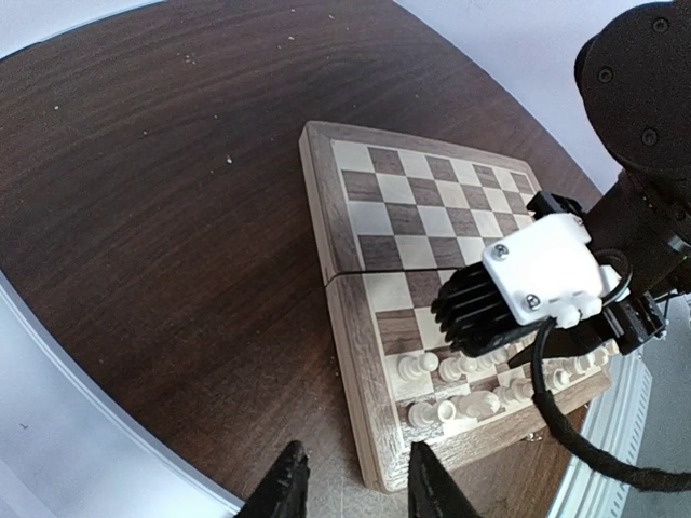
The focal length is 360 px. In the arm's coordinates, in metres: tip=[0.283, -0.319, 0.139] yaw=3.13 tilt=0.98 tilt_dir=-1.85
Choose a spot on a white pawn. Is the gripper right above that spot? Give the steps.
White pawn: at (414, 367)
Going straight down, the gripper lands at: (280, 453)
Offset right in the picture ≈ 0.077 m
Offset up in the picture ≈ 0.057 m
Picture right, in the arm's axes = (cos(yaw), sin(yaw)) = (cos(3.13), sin(3.13)) = (-1.000, 0.012)
Picture up, in the arm's axes = (-sin(yaw), cos(yaw)) = (-0.012, -1.000)
Move = offset right × picture right + offset up × picture up = 0.077 × (-1.000, 0.012) + 0.057 × (-0.012, -1.000) = (-0.078, -0.056) m
New position = tip + move = (0.283, -0.319) + (-0.078, -0.056) = (0.205, -0.375) m
Distance to move = √((-0.078)² + (-0.056)²) = 0.096 m
Lined up (within 0.02 m)? 0.096 ≥ 0.02, so no
